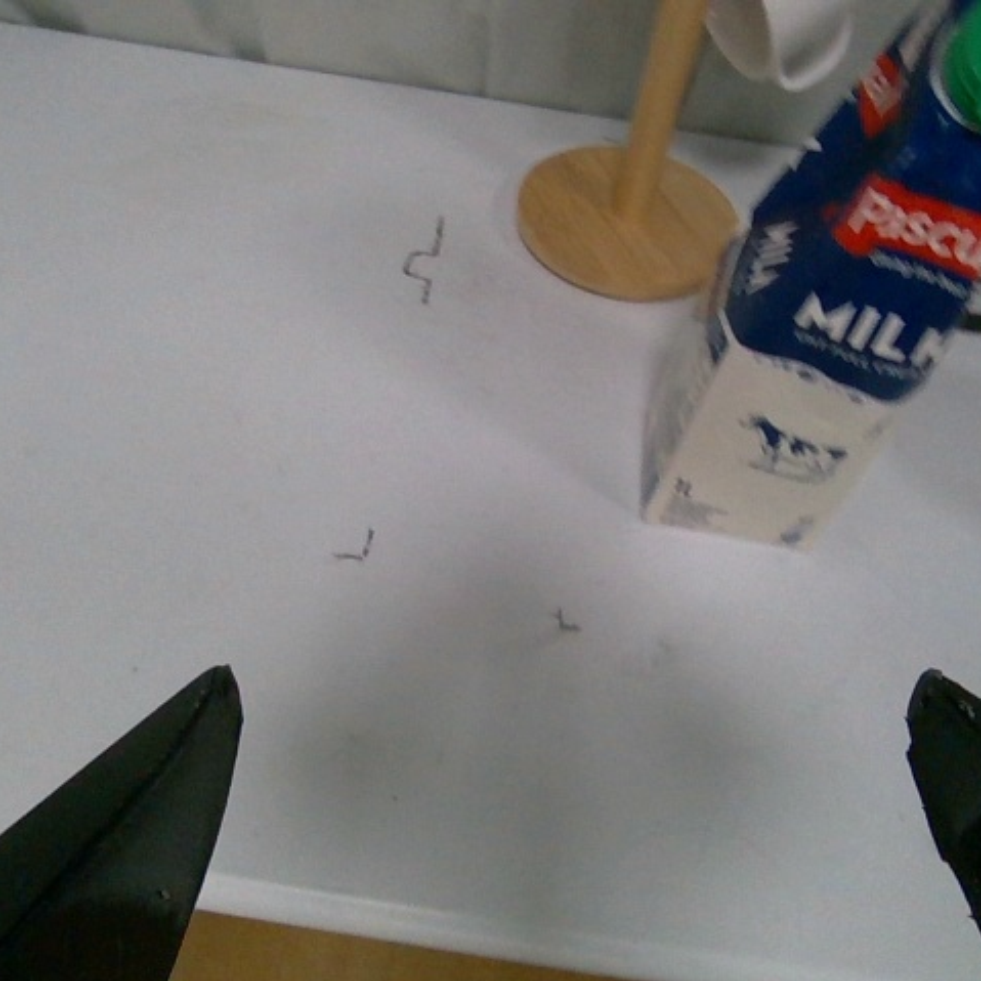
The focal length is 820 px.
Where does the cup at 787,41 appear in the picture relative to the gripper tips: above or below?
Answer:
Above
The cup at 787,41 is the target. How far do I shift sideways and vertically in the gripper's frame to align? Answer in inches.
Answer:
Right 4.9 inches, up 2.6 inches
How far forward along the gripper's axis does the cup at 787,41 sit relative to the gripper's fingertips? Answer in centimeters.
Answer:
33.6 centimeters
